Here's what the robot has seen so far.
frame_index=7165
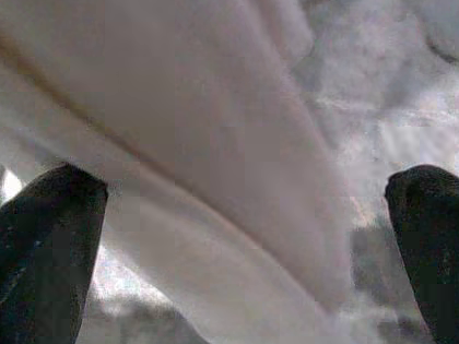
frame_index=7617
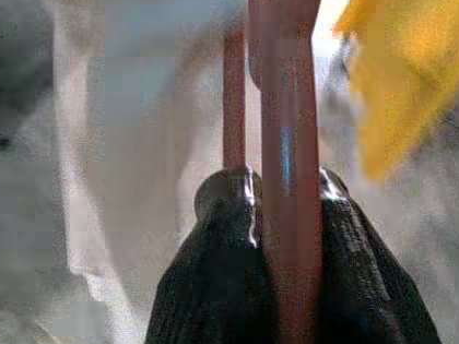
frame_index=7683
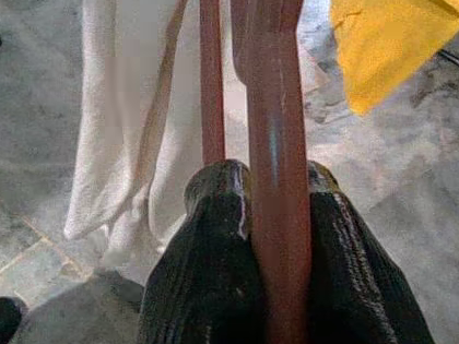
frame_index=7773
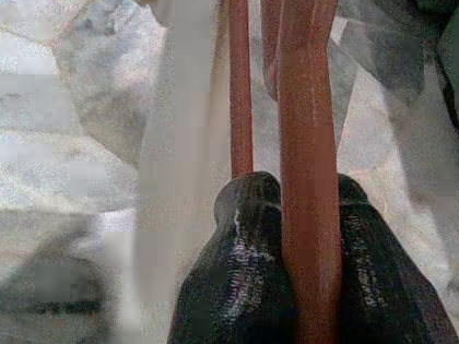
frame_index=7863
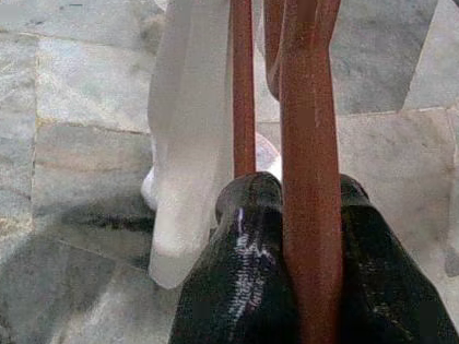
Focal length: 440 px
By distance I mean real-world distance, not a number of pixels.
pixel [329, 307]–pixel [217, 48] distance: 0.134 m
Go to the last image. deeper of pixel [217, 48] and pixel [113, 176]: pixel [113, 176]
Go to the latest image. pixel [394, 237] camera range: 0.067 m
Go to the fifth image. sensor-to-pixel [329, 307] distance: 0.061 m
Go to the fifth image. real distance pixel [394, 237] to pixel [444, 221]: 0.814 m
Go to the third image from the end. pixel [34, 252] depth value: 0.741 m
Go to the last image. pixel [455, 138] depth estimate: 0.841 m
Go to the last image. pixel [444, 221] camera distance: 0.789 m
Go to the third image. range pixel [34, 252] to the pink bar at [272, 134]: 0.765 m
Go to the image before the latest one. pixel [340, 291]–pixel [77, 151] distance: 0.789 m
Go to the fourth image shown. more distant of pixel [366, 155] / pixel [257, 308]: pixel [366, 155]
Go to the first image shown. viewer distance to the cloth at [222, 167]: 0.101 m
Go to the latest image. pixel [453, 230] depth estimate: 0.787 m
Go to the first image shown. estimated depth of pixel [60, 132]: 0.080 m
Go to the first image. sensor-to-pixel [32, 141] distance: 0.082 m
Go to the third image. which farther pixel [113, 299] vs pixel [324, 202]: pixel [113, 299]
